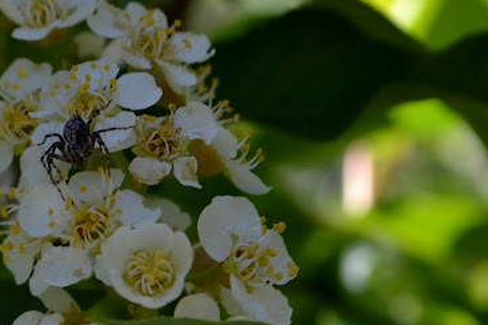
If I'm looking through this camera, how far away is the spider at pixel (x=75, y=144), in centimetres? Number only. 15.4
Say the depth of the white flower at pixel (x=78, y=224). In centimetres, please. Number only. 15.3
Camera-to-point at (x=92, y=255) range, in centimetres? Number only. 15.2
